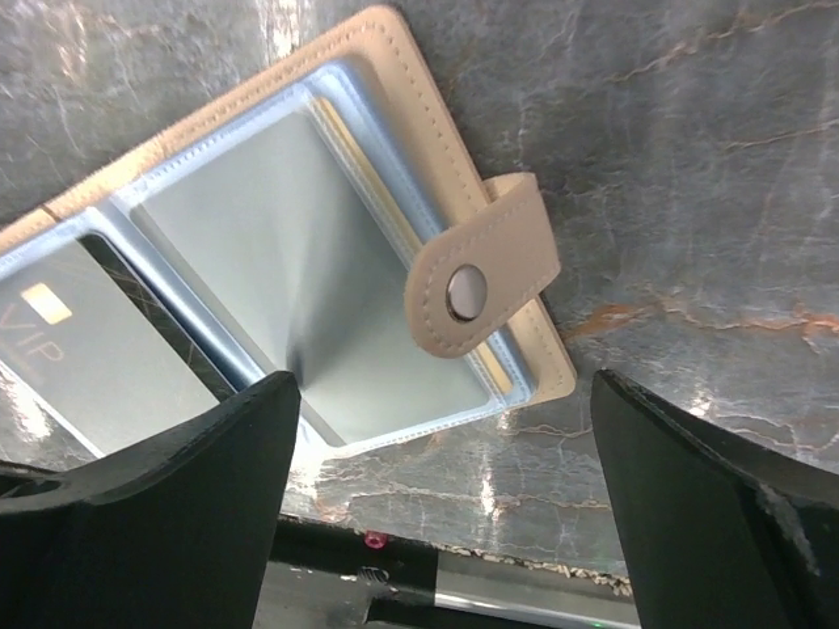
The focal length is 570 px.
I want to add a text label beside the dark grey card located at (80, 346) on its side facing the gripper. Should it go to the right or left of the dark grey card located at (80, 346)? Right
If you covered the half of the photo that doesn't show the dark grey card located at (80, 346), which half would stay visible, right or left? Left
